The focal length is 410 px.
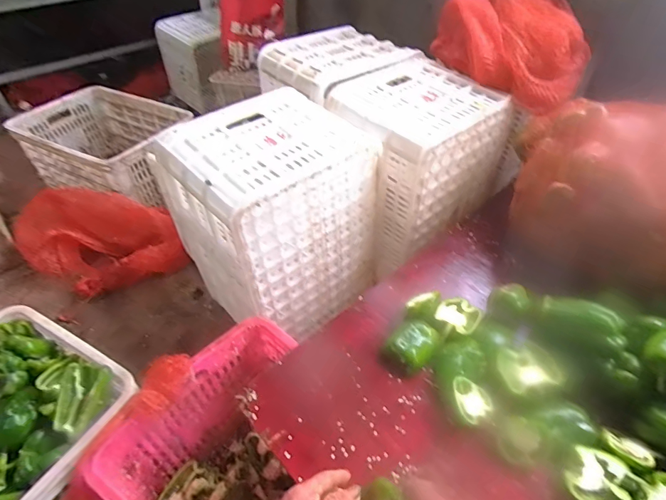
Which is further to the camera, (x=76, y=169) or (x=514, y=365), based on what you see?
(x=76, y=169)

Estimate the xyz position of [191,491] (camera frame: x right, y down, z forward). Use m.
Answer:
(-0.252, 0.430, 0.744)

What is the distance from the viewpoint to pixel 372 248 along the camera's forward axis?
101.1cm

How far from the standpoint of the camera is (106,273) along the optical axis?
115.2 centimetres

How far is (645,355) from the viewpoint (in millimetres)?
555

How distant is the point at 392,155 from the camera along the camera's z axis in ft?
2.74

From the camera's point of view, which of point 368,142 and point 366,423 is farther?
point 368,142

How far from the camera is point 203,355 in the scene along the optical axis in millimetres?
727

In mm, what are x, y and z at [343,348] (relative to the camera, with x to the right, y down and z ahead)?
(19, 173, 717)

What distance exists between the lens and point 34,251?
3.769 feet

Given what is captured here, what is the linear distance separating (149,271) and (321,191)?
66.1 centimetres

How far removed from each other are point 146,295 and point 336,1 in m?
1.42

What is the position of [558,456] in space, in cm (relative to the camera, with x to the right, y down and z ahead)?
(31.5, 28.8, 55.4)

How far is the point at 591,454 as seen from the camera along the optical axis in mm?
543

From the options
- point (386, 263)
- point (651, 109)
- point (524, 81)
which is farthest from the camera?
point (386, 263)

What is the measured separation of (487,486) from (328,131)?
648mm

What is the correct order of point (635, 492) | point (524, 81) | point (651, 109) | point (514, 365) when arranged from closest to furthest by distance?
point (635, 492)
point (514, 365)
point (651, 109)
point (524, 81)

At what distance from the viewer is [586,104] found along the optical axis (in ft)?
2.48

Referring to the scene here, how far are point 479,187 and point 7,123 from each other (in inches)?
57.92

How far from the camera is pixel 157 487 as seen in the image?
0.76m

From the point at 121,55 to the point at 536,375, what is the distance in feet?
7.32

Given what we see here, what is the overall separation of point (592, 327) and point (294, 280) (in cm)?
53.9

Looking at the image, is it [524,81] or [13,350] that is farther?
[524,81]
